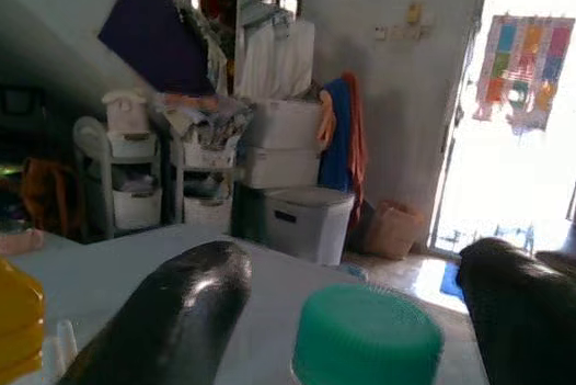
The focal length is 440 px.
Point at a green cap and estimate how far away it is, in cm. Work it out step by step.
Location: (367, 354)
Edges: (298, 335), (436, 370)
Span in pixels = sqrt((436 - 298)**2 + (370 - 335)**2) = 142 px
Real span ~ 2.8 cm
Distance = focal length * real span / span in pixels = 440 * 2.8 / 142 = 8.7 cm
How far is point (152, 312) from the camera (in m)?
0.062
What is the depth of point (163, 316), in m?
0.062
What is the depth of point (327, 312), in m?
0.089
